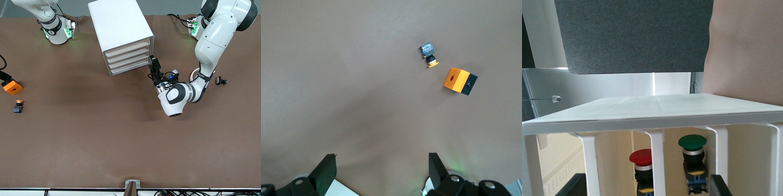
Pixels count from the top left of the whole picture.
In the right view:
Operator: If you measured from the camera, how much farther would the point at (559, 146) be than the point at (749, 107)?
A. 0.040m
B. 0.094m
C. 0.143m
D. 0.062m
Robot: A
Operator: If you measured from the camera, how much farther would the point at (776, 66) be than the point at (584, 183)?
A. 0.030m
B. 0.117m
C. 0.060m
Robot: B
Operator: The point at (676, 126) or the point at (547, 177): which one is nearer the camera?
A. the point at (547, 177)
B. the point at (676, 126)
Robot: B
